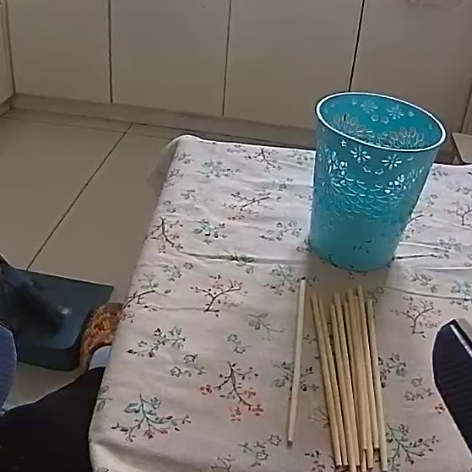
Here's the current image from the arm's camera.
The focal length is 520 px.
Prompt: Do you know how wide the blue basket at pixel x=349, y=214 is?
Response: Around 11 cm

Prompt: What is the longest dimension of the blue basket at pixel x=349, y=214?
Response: Around 19 cm

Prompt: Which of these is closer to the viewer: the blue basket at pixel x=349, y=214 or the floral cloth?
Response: The floral cloth

